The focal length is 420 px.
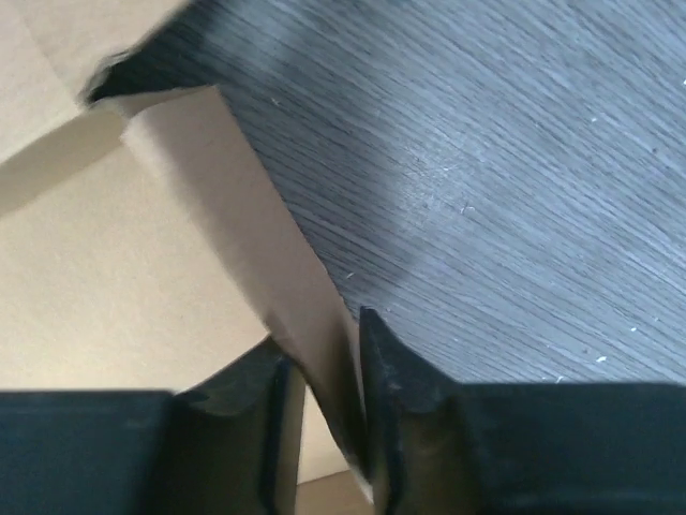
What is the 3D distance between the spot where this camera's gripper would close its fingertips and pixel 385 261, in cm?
2.8

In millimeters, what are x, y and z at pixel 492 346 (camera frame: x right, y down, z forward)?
(64, 35, 174)

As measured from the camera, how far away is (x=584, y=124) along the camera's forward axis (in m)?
0.130

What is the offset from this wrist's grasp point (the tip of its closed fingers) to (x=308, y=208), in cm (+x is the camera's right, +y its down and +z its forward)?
(-0.8, -3.6, -0.3)

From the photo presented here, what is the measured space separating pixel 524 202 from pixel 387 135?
5.3 cm

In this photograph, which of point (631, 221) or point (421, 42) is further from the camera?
point (631, 221)

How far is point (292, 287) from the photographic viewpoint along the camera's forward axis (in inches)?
4.50

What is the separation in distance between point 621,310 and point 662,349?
30mm

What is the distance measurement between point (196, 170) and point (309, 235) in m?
0.065

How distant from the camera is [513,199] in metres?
0.143

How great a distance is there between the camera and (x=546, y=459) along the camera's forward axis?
0.031 m

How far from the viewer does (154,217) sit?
0.472ft

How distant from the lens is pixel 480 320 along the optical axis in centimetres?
16.8

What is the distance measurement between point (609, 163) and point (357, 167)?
82 mm

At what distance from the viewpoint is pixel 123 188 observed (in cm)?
13.8

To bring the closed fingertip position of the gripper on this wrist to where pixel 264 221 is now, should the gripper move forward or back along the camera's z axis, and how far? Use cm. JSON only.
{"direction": "back", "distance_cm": 3.3}

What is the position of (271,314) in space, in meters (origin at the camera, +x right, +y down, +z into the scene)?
(-0.015, 0.012, 0.098)

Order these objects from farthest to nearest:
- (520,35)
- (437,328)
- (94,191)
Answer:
(437,328) > (94,191) > (520,35)

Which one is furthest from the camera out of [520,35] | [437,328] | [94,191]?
[437,328]

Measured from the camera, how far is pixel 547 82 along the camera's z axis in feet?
0.409

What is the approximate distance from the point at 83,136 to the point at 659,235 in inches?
7.18

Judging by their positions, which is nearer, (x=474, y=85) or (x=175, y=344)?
(x=474, y=85)

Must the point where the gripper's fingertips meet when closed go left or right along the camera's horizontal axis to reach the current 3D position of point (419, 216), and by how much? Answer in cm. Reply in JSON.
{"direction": "right", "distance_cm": 3.1}

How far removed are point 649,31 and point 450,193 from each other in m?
0.069

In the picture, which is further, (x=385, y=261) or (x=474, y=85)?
(x=385, y=261)

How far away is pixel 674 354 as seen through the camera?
0.571 ft

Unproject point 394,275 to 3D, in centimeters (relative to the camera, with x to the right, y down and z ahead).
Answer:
(2.2, 0.5, 15.9)
